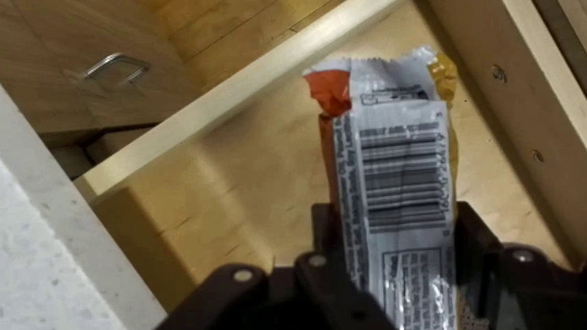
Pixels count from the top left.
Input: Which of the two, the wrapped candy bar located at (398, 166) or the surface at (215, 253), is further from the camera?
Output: That would be the surface at (215, 253).
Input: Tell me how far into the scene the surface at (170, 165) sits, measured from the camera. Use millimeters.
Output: It's roughly 334mm from the lens.
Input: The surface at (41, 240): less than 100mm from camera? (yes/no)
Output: no
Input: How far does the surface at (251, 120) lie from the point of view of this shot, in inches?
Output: I'd estimate 13.0in.
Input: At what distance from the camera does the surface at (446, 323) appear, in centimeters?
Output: 16.0cm or so.
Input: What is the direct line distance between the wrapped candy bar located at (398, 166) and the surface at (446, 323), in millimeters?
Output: Close to 54mm.
